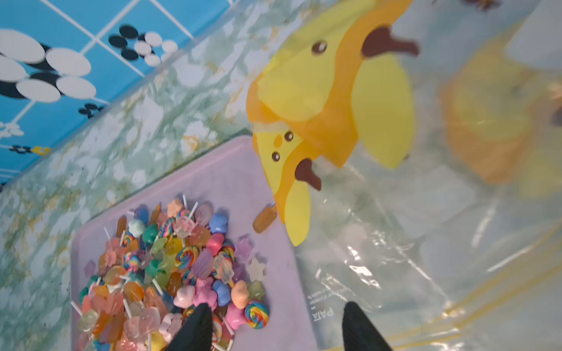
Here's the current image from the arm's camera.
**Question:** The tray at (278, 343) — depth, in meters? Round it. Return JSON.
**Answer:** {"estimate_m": 0.24}

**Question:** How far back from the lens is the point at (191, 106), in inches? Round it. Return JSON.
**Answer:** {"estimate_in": 13}

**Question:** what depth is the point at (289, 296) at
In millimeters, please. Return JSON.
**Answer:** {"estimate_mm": 239}

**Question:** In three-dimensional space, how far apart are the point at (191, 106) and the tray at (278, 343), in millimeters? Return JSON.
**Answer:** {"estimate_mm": 281}

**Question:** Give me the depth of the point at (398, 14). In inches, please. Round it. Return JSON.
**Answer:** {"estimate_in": 10}

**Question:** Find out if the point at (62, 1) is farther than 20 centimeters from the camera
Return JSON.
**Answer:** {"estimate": true}

